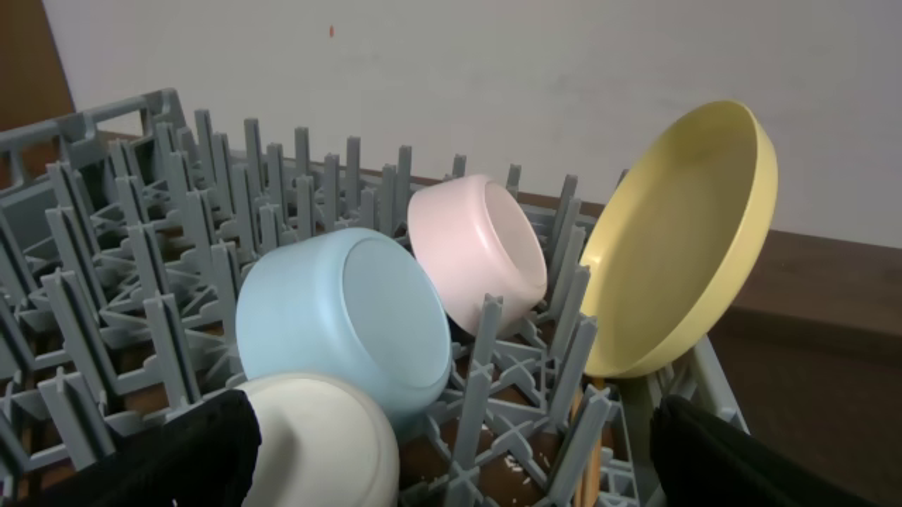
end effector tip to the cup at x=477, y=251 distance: 18 cm
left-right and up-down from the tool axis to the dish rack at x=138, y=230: left by 18 cm, then down by 3 cm
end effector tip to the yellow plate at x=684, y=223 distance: 26 cm
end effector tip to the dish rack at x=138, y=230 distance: 25 cm
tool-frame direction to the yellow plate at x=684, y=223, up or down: down
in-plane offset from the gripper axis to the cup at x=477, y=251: right by 1 cm, then down by 5 cm
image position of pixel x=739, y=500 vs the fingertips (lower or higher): lower
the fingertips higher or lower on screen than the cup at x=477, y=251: lower
